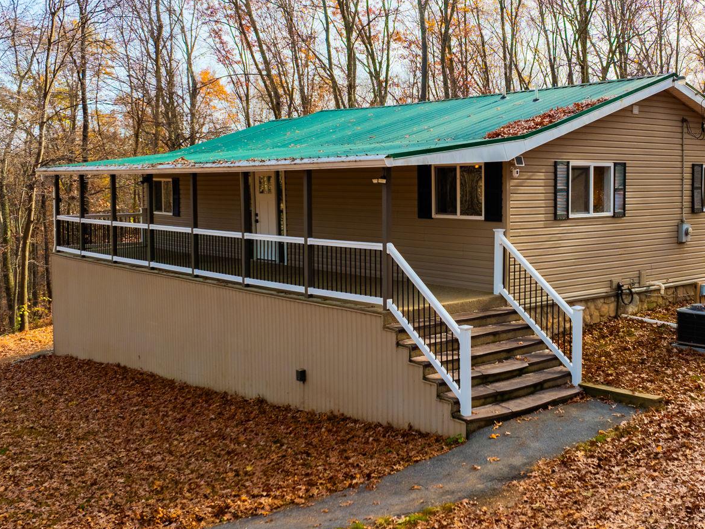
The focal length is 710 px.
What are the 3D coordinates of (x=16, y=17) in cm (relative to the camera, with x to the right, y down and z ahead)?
(-931, -693, 2058)

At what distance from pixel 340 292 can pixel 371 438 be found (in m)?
2.15

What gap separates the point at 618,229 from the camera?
12.3 m

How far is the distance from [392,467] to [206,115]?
28.5 meters

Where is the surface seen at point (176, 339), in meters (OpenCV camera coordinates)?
(-3.30, 1.42, 13.96)

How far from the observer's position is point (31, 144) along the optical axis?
1033 inches

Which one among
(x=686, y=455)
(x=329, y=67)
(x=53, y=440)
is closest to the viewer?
(x=686, y=455)

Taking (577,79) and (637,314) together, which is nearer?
(637,314)

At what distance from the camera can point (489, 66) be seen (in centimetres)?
3330

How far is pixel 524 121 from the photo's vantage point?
36.0ft

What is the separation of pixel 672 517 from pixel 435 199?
22.5 ft

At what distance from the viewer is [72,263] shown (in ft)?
59.4

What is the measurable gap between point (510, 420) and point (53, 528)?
5094 mm

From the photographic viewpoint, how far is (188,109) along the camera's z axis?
106ft

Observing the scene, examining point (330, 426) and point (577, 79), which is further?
point (577, 79)

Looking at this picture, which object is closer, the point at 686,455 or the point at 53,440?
the point at 686,455

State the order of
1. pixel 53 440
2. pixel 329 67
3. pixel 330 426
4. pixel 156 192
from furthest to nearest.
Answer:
pixel 329 67
pixel 156 192
pixel 53 440
pixel 330 426

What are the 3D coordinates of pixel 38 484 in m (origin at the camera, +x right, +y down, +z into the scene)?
(-4.00, 2.81, 9.70)

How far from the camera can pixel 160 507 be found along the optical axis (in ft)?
26.5

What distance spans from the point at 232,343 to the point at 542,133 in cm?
618

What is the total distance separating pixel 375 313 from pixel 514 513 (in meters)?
3.63

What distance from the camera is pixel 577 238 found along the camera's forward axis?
1165cm

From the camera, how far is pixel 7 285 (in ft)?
105
